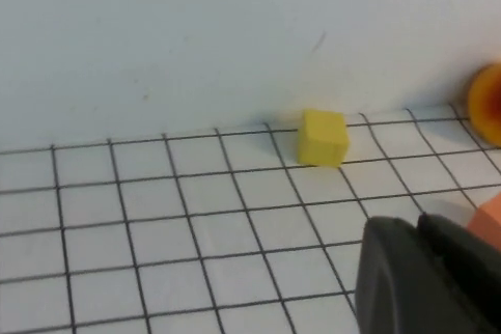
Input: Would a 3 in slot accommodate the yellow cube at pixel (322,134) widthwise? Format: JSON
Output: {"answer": true}
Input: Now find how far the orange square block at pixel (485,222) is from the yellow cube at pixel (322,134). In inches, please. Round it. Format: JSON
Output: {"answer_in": 6}
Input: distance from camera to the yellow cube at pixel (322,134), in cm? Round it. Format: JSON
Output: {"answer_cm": 59}
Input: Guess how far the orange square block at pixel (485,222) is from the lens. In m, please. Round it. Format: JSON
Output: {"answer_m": 0.49}
